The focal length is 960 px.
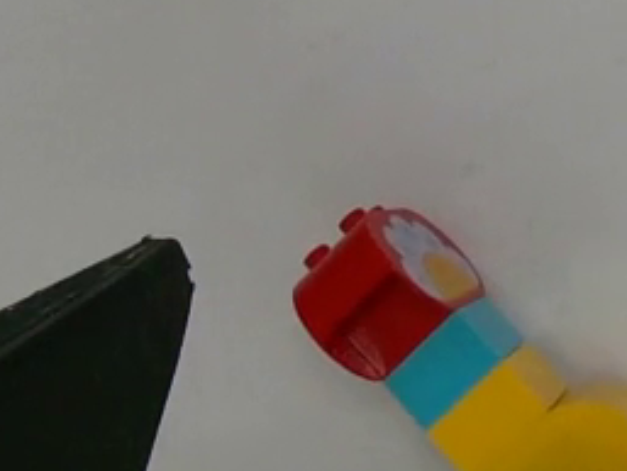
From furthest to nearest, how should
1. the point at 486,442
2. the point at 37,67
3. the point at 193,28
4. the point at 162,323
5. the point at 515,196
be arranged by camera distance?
the point at 37,67, the point at 193,28, the point at 515,196, the point at 486,442, the point at 162,323

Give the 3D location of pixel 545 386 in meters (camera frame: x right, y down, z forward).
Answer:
(0.066, 0.043, 0.269)

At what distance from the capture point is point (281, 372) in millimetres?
346

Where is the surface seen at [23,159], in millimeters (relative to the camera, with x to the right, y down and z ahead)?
(-113, -31, 407)

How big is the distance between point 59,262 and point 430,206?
0.512 ft

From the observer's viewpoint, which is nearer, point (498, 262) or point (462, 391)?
point (462, 391)

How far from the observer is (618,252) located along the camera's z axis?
0.289 meters

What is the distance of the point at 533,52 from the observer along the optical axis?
0.999 ft

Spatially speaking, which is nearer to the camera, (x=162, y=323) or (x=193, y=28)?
(x=162, y=323)

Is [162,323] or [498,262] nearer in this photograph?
[162,323]

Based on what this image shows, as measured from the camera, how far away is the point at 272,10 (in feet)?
1.159

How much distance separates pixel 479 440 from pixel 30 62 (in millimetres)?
247

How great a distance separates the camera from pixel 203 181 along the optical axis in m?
0.365

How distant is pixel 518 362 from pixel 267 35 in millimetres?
156

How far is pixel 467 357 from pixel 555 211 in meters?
0.062

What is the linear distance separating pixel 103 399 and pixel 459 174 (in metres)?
0.204

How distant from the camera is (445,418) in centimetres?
27.2

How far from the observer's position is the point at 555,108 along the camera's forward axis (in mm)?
300

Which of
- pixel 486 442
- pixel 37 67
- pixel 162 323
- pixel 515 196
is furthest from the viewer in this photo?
pixel 37 67

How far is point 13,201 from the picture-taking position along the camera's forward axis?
16.09 inches

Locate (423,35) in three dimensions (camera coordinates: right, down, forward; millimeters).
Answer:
(38, -69, 324)

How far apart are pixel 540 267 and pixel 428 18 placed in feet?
0.308

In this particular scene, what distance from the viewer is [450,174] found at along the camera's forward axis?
31.8 centimetres
